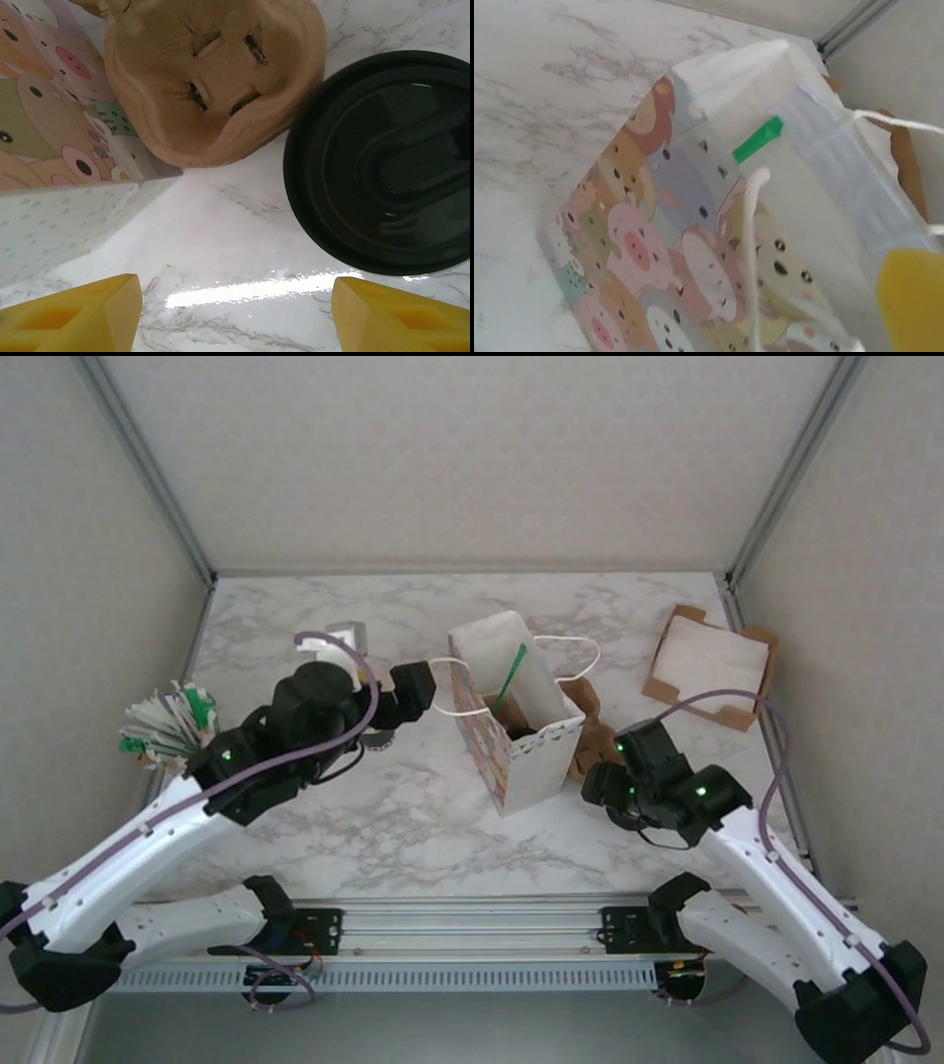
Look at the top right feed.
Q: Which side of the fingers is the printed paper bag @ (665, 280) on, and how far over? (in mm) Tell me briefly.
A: That's 5 mm right.
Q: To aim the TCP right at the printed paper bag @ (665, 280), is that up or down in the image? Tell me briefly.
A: Down, in its own frame.
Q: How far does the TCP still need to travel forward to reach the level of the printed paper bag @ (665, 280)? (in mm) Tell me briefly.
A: The printed paper bag @ (665, 280): 123 mm.
